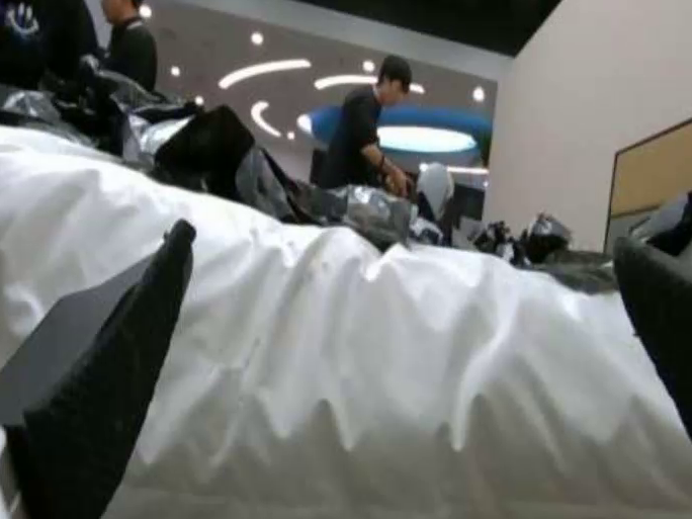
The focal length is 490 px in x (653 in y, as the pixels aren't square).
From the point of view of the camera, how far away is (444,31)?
485.6 cm

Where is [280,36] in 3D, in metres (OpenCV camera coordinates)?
(-0.636, -1.644, 4.890)

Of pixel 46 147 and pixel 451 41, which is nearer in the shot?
pixel 46 147

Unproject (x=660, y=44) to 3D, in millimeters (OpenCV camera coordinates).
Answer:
(1223, -630, 1849)

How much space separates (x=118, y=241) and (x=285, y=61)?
4.825m

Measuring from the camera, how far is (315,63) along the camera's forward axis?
488.2 cm

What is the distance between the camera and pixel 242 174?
0.456 m

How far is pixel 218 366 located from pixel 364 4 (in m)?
5.003

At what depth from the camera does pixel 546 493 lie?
280 millimetres

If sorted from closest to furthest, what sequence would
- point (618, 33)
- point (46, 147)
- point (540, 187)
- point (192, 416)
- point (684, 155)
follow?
1. point (192, 416)
2. point (46, 147)
3. point (684, 155)
4. point (618, 33)
5. point (540, 187)

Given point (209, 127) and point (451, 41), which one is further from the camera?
point (451, 41)

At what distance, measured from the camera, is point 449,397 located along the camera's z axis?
0.955 feet

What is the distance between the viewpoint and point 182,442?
276mm

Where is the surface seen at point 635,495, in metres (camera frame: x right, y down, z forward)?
(0.169, 0.103, 0.277)

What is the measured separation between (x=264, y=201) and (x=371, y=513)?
9.57 inches

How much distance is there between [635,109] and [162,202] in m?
2.104

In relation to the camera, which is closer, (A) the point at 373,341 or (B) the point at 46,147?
(A) the point at 373,341

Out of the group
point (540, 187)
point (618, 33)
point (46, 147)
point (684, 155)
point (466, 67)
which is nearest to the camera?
point (46, 147)

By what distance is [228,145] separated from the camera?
46.9 cm

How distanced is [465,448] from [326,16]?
4962 millimetres

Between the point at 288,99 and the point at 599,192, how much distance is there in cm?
342.9

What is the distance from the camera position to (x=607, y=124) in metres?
2.138

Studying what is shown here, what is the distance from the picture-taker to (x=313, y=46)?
4.870m
